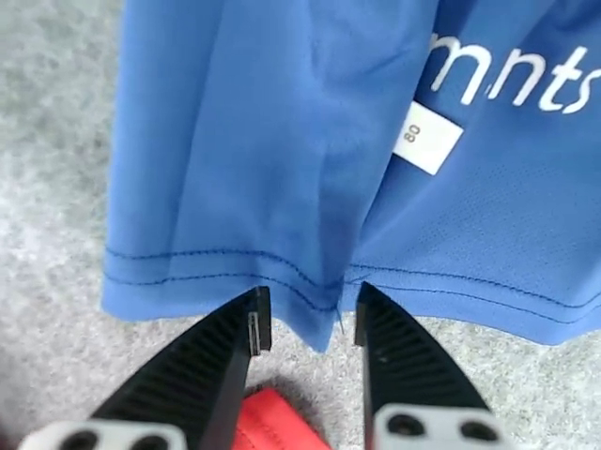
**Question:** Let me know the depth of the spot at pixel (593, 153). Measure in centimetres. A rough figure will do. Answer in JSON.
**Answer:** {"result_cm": 14}

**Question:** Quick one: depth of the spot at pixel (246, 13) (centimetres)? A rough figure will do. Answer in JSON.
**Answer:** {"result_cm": 12}

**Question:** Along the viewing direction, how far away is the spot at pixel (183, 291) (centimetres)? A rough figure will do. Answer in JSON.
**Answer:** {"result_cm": 14}

